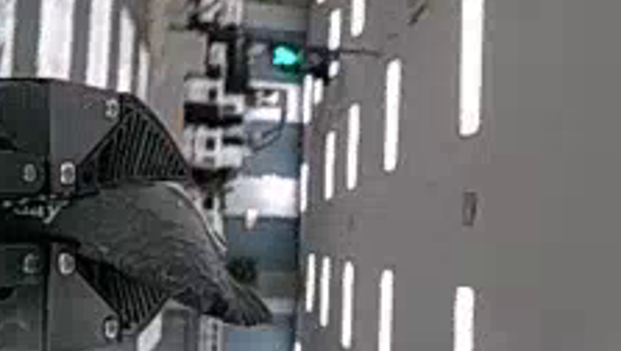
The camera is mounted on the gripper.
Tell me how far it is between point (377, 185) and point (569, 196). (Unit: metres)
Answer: Measured point to point, point (377, 185) and point (569, 196) are 4.3 m apart.
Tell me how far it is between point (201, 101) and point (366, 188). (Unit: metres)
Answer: Measured point to point, point (201, 101) and point (366, 188) are 2.9 m apart.
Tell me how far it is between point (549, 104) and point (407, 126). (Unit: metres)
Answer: Measured point to point, point (549, 104) and point (407, 126) are 2.9 m apart.
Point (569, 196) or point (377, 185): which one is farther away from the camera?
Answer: Of point (569, 196) and point (377, 185), the camera is farther from point (377, 185).
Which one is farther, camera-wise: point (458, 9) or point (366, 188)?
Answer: Between point (458, 9) and point (366, 188), the greater distance from the camera belongs to point (366, 188).
